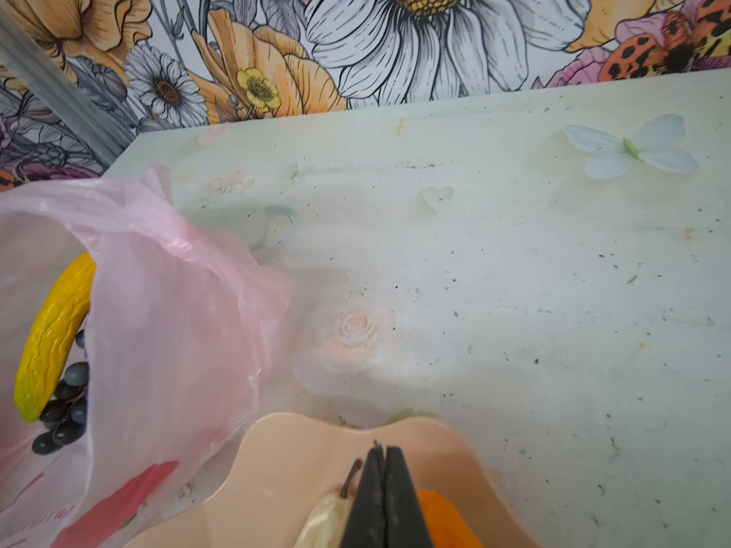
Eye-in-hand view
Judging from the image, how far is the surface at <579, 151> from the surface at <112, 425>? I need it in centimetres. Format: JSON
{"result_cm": 40.6}
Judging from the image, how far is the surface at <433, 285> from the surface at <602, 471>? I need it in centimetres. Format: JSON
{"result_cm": 16.0}
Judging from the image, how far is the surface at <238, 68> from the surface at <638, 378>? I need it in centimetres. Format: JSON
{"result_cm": 56.4}
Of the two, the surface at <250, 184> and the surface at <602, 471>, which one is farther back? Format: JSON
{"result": "surface at <250, 184>"}
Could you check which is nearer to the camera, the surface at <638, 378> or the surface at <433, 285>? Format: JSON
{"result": "surface at <638, 378>"}
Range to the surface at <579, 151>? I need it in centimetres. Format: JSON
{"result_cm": 30.0}
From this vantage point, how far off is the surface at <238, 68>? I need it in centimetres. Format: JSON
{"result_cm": 46.3}
